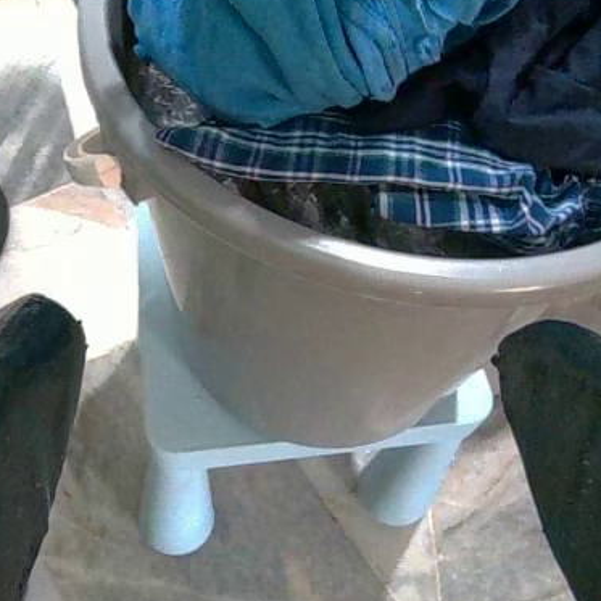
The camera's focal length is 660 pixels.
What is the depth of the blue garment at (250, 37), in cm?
25.7
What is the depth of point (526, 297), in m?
0.243
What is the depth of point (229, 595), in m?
0.734
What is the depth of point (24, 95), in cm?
108.5
